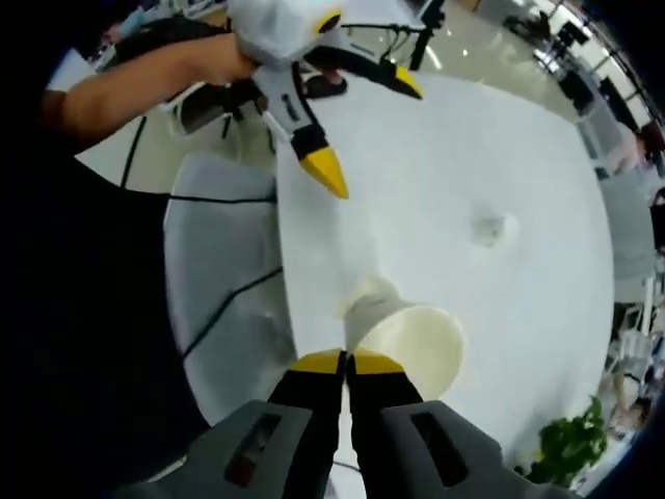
> please estimate depth for point (515, 158)
Around 37.7 centimeters.
> how far away is point (281, 160) from the camera in this shot
Around 36.2 centimeters.
> Depth of point (203, 233) from the viewer?
Around 24.4 centimeters.
> farther from camera: point (506, 197) or point (390, 78)?
Point (506, 197).
> How far away from the viewer does point (346, 143) sit?
Around 36.8 centimeters.
> Less than 79 centimeters between the lens and point (320, 112)?
Yes.
> How much is the distance from point (281, 160) to point (203, 233)?
Around 19.7 centimeters.
> Tell me how far it is between point (346, 143) and point (515, 158).
Around 41.4 centimeters.
